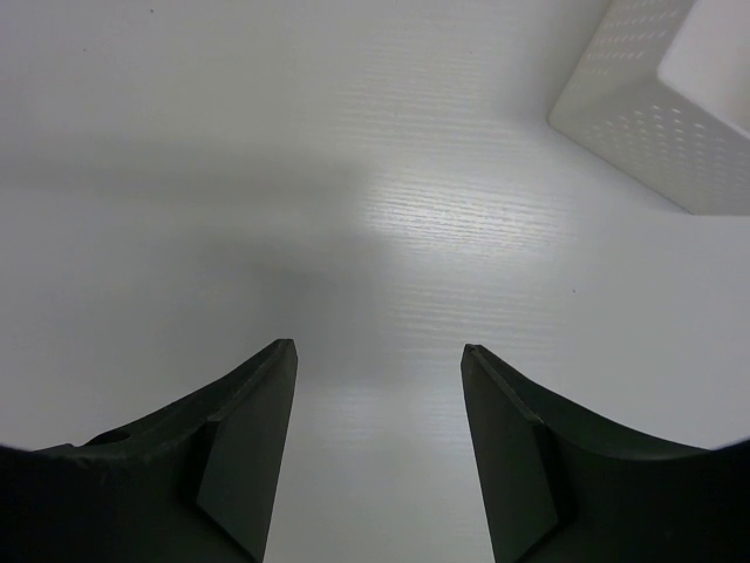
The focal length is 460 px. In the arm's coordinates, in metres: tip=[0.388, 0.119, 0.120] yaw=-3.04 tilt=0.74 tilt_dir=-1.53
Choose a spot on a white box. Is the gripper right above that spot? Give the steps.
White box: at (668, 106)
Where the gripper would land: (365, 297)
Error right in the picture ~ 0.126 m
Error up in the picture ~ 0.091 m
Picture right, in the arm's axes = (cos(yaw), sin(yaw)) = (cos(-3.04), sin(-3.04)) = (-0.995, -0.101)
Picture up, in the arm's axes = (-sin(yaw), cos(yaw)) = (0.101, -0.995)
Move = error right * picture right + error up * picture up = 0.126 * (-0.995, -0.101) + 0.091 * (0.101, -0.995) = (-0.116, -0.103) m
Target = tip + move = (0.388, 0.119) + (-0.116, -0.103) = (0.272, 0.016) m
Length of the move = sqrt((-0.116)**2 + (-0.103)**2) = 0.155 m
Lined up (within 0.02 m)? 0.155 >= 0.02, so no
